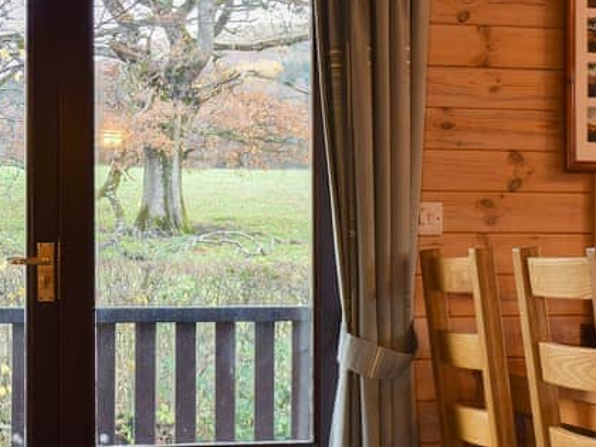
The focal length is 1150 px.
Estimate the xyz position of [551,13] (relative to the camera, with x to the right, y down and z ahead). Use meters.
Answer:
(0.75, -0.62, 3.43)

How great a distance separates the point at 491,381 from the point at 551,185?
90cm

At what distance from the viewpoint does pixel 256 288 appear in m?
3.37

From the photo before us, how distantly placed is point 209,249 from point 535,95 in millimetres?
1065

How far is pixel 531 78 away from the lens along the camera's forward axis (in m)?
3.41

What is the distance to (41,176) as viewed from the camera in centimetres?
323

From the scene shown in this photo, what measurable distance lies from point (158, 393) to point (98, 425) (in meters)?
0.19

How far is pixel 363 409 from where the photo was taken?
316 centimetres

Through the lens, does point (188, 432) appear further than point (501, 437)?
Yes

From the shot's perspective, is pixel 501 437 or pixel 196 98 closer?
pixel 501 437

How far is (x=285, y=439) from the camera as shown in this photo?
336cm

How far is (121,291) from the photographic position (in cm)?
328

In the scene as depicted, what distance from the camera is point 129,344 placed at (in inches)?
129

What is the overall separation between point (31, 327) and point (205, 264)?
1.72 ft

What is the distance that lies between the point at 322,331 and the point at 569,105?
0.98m

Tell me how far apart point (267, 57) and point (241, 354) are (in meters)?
0.87

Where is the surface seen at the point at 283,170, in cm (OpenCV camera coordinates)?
(-4, -15, 338)

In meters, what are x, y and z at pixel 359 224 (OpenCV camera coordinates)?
(0.17, 0.00, 3.17)

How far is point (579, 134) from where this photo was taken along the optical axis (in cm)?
340

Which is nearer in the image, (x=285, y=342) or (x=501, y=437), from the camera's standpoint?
(x=501, y=437)

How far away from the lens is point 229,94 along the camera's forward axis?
3366mm
